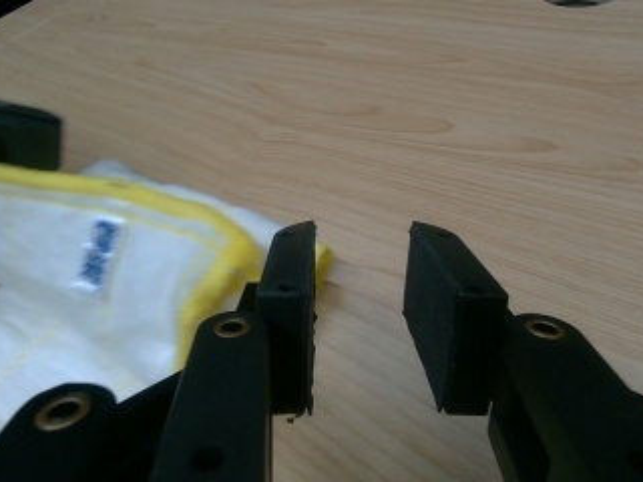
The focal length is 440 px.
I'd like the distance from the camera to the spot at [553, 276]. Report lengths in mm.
161mm
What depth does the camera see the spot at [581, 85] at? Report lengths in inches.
9.0in
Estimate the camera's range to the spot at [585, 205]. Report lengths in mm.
179mm
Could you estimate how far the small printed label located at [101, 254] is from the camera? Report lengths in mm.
150mm
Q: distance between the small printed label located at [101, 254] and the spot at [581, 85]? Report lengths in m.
0.243m
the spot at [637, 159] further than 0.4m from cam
No
